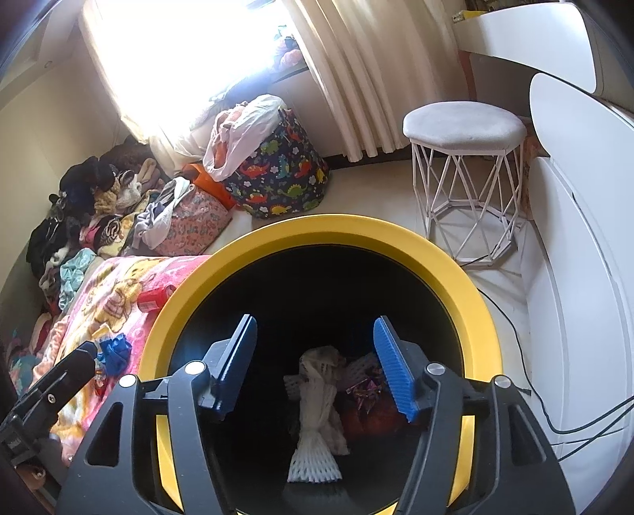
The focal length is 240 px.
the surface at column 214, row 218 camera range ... 57.3 in
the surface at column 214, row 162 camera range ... 41.5 in
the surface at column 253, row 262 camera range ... 9.2 in
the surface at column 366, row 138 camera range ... 41.9 in
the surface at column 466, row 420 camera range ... 3.6 in
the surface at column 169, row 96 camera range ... 48.1 in
